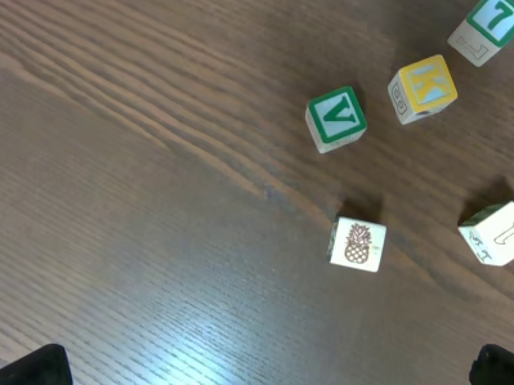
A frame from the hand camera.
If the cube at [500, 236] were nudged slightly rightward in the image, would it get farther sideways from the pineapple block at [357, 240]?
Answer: Yes
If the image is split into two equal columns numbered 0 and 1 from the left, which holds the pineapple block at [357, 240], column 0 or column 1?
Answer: Column 1
